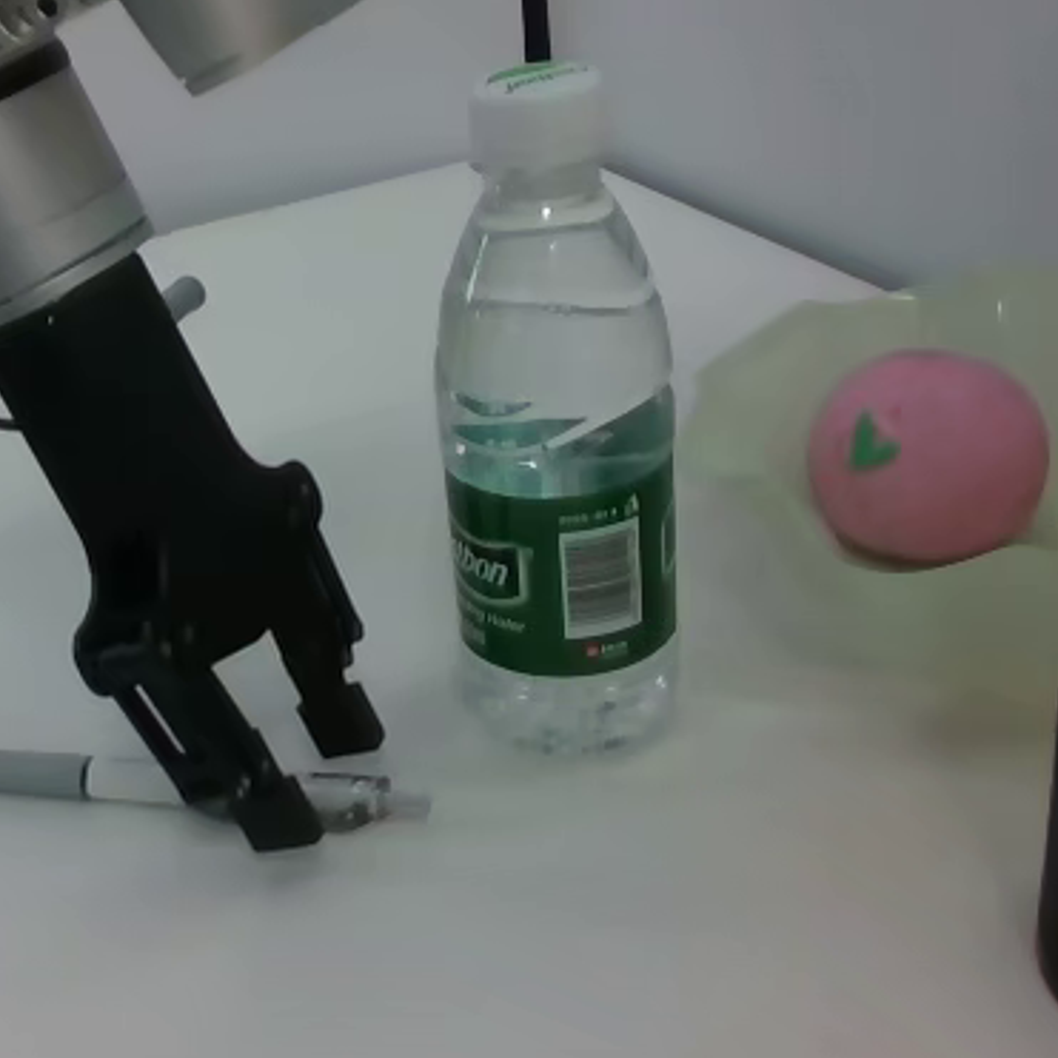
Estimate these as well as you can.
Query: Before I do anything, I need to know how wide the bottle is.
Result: Roughly 2.3 inches
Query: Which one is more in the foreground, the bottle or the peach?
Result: The bottle
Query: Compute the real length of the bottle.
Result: Roughly 7.0 inches
